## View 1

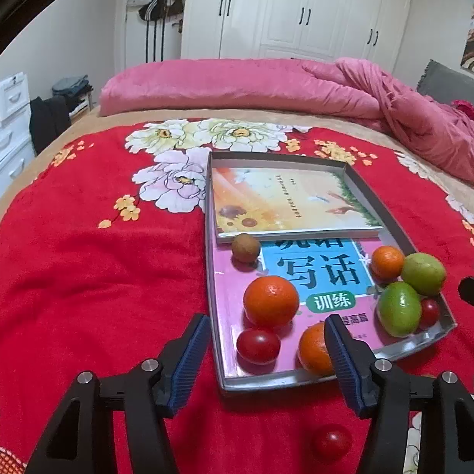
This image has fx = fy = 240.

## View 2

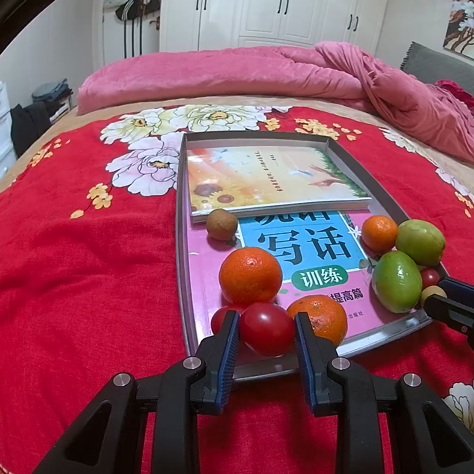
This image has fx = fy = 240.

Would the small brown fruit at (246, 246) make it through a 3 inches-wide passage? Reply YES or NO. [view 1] YES
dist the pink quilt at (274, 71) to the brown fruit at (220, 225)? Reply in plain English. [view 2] It's about 24 inches.
